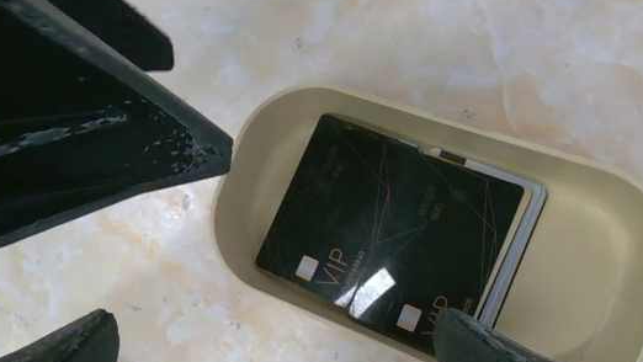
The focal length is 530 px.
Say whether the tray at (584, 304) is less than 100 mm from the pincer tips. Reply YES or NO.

NO

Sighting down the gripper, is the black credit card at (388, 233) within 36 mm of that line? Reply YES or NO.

NO

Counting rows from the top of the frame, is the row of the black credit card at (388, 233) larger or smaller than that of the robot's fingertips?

smaller

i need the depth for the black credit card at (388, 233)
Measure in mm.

255 mm

